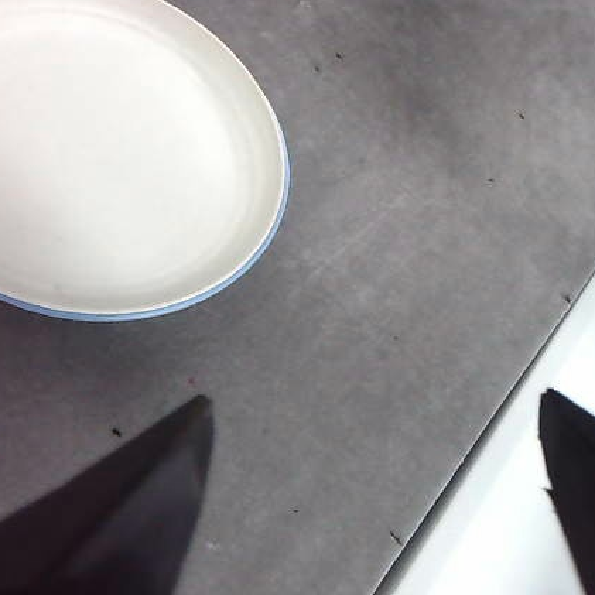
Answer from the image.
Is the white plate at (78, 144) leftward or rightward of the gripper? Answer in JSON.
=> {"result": "left"}
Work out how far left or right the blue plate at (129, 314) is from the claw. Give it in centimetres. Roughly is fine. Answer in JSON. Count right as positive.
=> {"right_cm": -12}
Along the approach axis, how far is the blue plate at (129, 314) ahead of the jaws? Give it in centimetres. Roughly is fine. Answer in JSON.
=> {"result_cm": 17}
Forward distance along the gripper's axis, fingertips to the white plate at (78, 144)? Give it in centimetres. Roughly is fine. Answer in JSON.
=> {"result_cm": 24}
